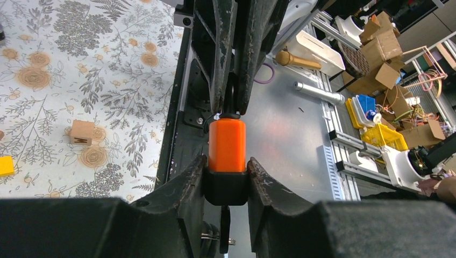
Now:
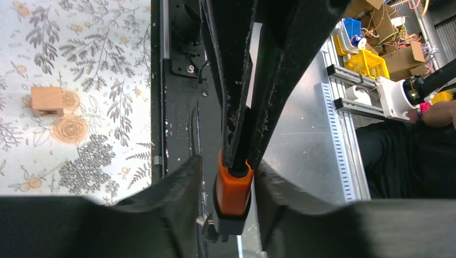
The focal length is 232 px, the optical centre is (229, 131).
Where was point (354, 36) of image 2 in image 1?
[368, 111]
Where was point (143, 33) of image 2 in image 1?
[166, 90]
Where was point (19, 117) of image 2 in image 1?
[58, 142]
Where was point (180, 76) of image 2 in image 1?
[191, 126]
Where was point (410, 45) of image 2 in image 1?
[427, 123]
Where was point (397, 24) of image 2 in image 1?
[412, 104]
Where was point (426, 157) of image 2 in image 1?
hidden
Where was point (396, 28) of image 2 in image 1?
[411, 106]
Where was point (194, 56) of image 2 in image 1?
[204, 111]
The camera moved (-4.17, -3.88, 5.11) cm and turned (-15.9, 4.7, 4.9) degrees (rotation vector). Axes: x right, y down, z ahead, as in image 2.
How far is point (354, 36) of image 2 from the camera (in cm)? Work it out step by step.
Same point in image 1: (368, 111)
Lens distortion: small
Without the rotation = (368, 111) rotated by (15.9, -4.7, -4.9) degrees = (347, 34)
Disparity in x = 347 − 354 = -7 px, too small to triangulate
Depth by eye ≈ 242.9 cm
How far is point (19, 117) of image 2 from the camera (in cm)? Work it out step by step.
Same point in image 1: (58, 142)
Lens distortion: small
Without the rotation = (58, 142) rotated by (15.9, -4.7, -4.9) degrees = (22, 92)
Disparity in y = 92 − 117 = -25 px
Pixels from centre = 92 − 131 = -39 px
Depth = (focal length × move down − pixels from centre × move ahead) ÷ disparity = (232 × (-3.88) − (-39) × 5.11) ÷ (-25) = (-900.16 − (-199.29)) ÷ (-25) = -700.87 ÷ (-25) = 28.0 cm
